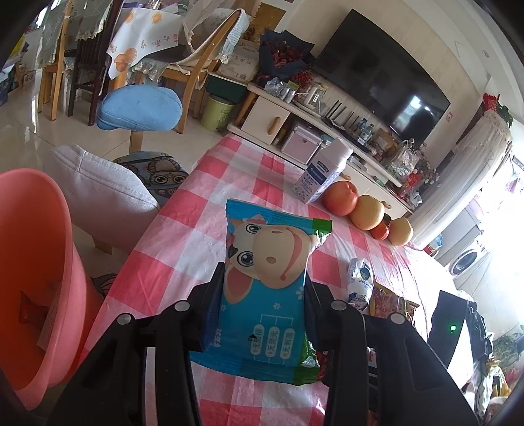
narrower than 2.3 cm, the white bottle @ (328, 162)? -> no
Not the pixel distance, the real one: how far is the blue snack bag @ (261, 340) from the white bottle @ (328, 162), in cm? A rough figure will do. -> Roughly 31 cm.
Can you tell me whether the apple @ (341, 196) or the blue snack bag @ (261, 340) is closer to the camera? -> The blue snack bag is nearer.
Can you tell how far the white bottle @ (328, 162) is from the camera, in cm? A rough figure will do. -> About 33 cm.
